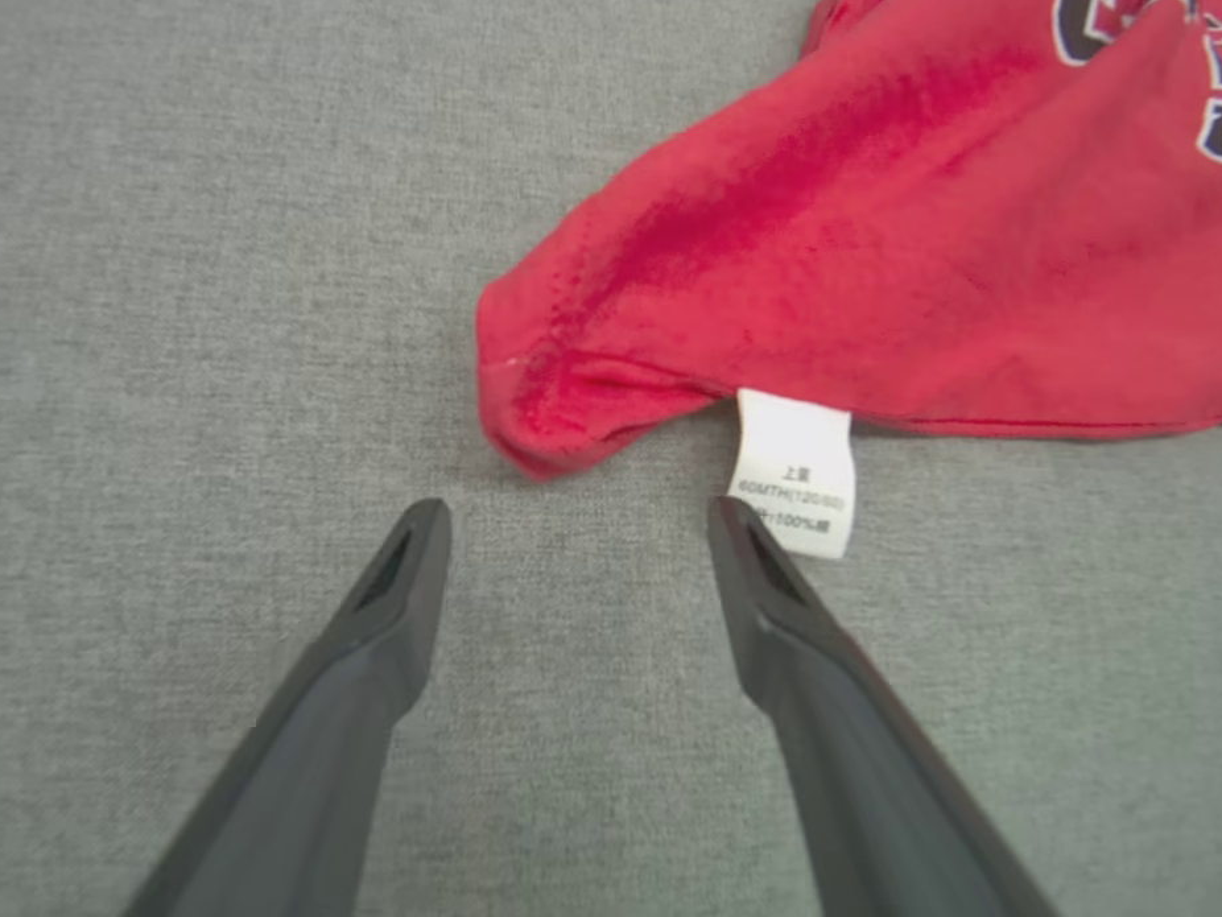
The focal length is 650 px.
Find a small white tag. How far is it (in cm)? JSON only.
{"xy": [796, 476], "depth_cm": 12.5}
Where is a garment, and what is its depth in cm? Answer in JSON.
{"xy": [1053, 219], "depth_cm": 15.6}
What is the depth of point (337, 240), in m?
0.135
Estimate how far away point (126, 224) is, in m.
0.127
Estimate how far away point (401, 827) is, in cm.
10.8
